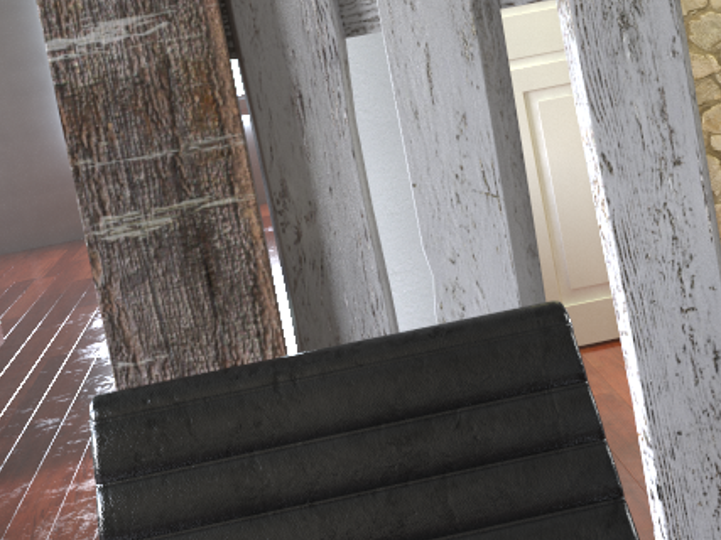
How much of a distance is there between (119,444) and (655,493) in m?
0.67

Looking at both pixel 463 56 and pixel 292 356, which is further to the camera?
pixel 463 56

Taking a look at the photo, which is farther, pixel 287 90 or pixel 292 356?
pixel 287 90

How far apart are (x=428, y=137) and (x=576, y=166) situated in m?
3.61

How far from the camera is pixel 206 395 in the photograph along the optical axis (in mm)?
1282

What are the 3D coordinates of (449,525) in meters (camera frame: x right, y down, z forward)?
(0.08, 0.21, 1.29)

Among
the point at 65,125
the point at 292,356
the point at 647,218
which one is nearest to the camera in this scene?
the point at 292,356

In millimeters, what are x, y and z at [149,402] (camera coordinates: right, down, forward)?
(-177, 110, 1281)

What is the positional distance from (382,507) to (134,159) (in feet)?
1.53

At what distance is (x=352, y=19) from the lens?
1581 mm

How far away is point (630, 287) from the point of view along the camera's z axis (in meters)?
1.63

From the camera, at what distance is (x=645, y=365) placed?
1646mm

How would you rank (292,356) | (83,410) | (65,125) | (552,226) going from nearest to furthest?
(292,356) → (65,125) → (552,226) → (83,410)

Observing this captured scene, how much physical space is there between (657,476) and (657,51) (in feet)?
1.54

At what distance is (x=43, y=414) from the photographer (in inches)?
232

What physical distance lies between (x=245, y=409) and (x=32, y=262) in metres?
9.47

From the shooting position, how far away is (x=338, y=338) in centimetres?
162

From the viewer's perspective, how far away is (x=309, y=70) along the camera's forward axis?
1568 millimetres

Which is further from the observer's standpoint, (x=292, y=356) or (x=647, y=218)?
(x=647, y=218)

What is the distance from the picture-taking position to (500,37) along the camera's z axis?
1.59 metres

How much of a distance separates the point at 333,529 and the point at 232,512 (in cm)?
9

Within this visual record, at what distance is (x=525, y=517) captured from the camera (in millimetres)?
1297

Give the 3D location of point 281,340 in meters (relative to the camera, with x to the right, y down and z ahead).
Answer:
(-0.08, 0.07, 1.57)
